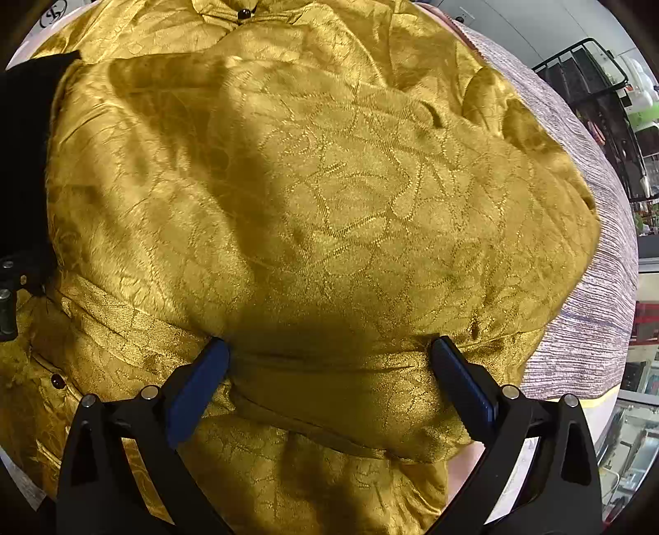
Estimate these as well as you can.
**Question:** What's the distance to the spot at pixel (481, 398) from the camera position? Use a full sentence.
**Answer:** Along the camera's viewing axis, the spot at pixel (481, 398) is 6.4cm out.

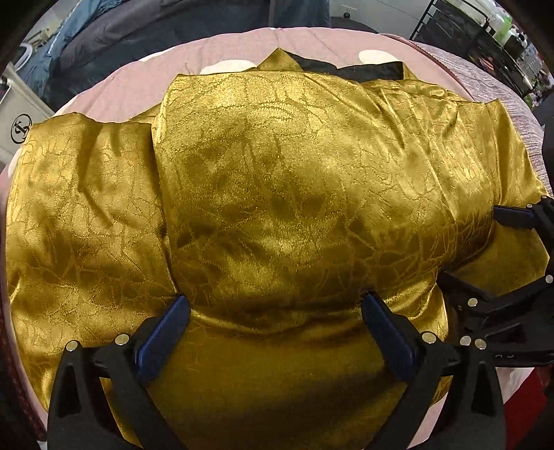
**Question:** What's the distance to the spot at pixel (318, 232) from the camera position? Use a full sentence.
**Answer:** Along the camera's viewing axis, the spot at pixel (318, 232) is 10.7cm out.

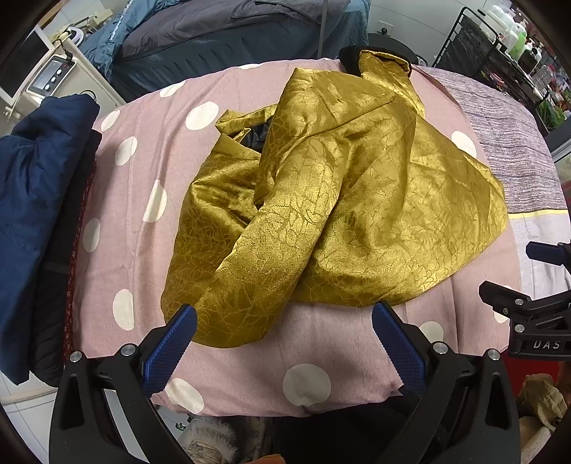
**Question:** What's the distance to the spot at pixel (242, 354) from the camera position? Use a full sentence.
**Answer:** Along the camera's viewing axis, the spot at pixel (242, 354) is 24.8cm out.

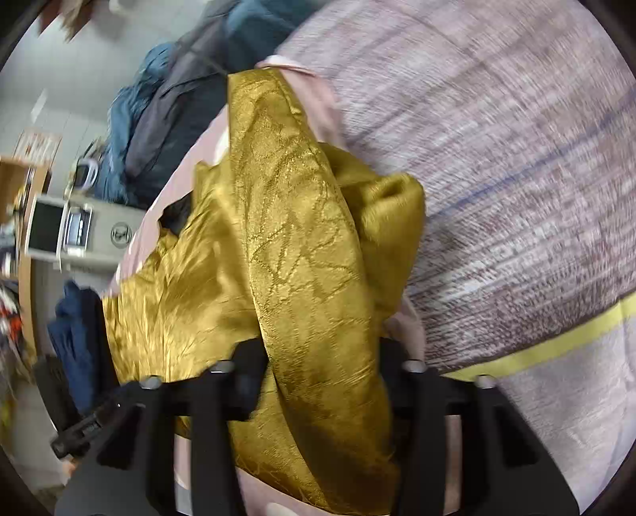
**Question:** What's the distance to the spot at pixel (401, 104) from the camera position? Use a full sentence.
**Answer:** Along the camera's viewing axis, the spot at pixel (401, 104) is 16.4cm out.

